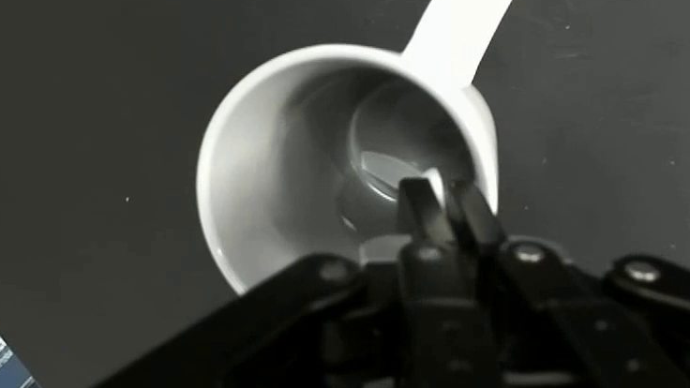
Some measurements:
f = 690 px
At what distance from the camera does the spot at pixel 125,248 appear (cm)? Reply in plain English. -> Somewhere near 37.2 cm.
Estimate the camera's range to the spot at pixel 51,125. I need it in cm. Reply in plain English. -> About 36.9 cm from the camera.
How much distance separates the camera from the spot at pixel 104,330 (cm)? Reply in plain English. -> Maybe 38.8 cm.
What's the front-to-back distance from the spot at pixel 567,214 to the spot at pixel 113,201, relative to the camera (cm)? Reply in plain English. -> Approximately 6.3 cm.
